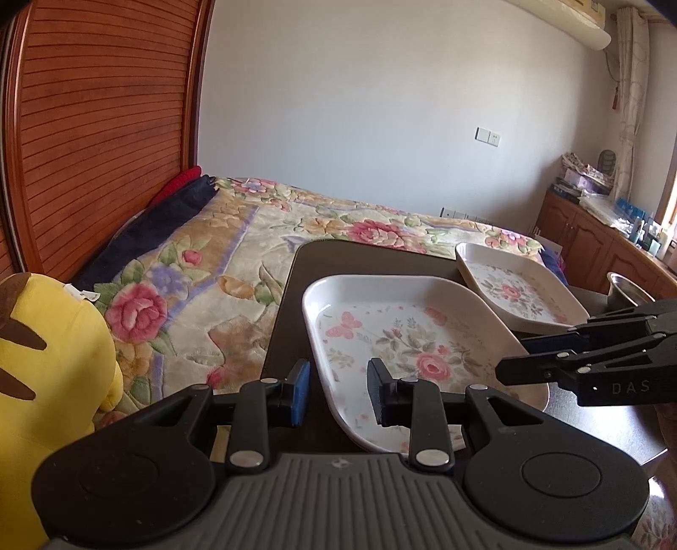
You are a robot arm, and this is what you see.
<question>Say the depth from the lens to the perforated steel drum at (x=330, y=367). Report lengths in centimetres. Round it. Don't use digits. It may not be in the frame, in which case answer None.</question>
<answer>None</answer>
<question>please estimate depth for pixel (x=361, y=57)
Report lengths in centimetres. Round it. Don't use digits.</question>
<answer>one hundred forty-six centimetres</answer>
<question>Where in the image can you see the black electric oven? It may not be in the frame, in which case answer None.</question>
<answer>None</answer>
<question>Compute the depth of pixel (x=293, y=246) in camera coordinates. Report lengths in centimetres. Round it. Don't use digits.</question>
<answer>eighty-four centimetres</answer>
